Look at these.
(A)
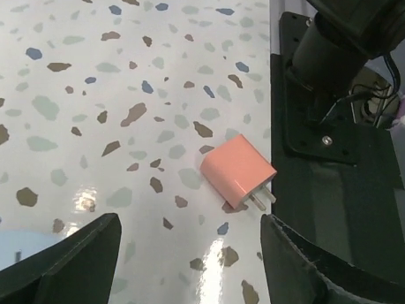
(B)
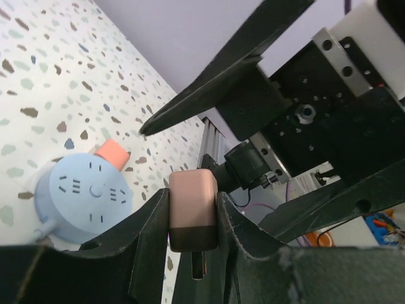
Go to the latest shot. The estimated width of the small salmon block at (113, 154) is 4.0 cm.
